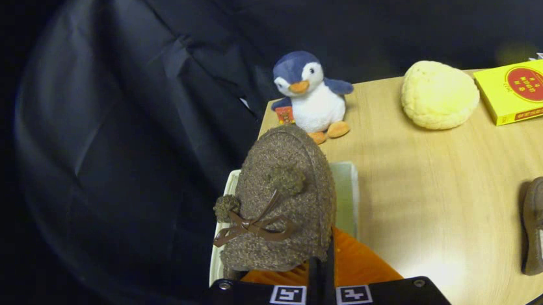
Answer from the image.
Give me the range from the camera to the pale storage box @ [348, 193]. I need it in inches. Answer: 8.8 inches
how far is the plush penguin @ [310, 95] from the pale storage box @ [348, 193] in real life
I need it in inches. Answer: 10.7 inches
I want to know how far the brown woolly shoe @ [281, 199] is from the wooden table @ [447, 193]. I need it in inches. Answer: 13.7 inches
Find the distance between the brown woolly shoe @ [281, 199] and the camera. I need it in inches. Answer: 4.9 inches
Given the spot at [283, 50] and the wooden table @ [447, 193], return the one closer to the camera. Answer: The wooden table @ [447, 193]
the camera and the spot at [248, 224] more than 2.2 inches apart? True or false? Answer: True
